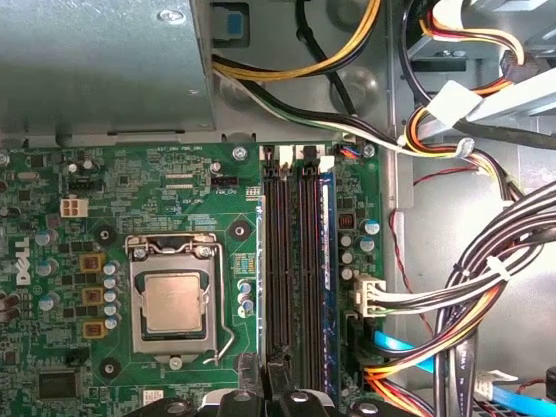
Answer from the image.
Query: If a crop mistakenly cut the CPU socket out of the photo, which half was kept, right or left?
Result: Right.
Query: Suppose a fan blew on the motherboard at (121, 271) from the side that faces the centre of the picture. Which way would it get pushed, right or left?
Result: Left.
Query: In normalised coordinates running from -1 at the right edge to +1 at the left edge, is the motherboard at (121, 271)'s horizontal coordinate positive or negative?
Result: Positive.
